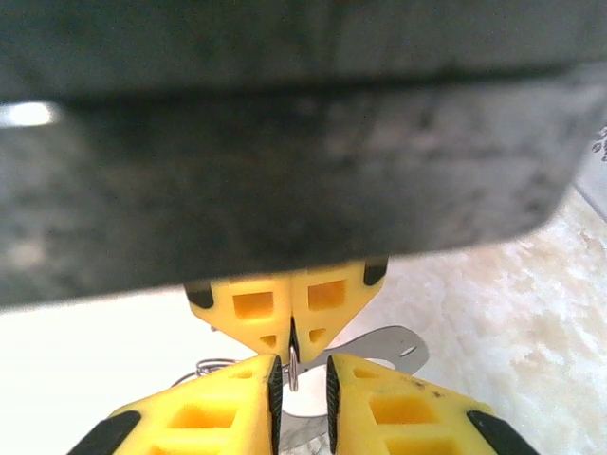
### How much distance separates the camera from pixel x=66, y=413? Give it in metres. Number only.
0.225

### Depth reading at pixel x=579, y=400? Give it in metres. Number only.
0.313

### So how far is pixel x=5, y=357 from pixel x=85, y=427? Give it in metres. Number only.
0.073

### How far does the camera sit from pixel x=67, y=401? Give it in metres. Number only.
0.229

### Less than 0.45 m from the camera: is that where pixel x=82, y=409 is?
yes

### Depth estimate for pixel x=85, y=427, please. Give it in metres. Number only.
0.222

### How far from the camera would you say pixel x=105, y=406 is? Give it in metres. Number only.
0.232

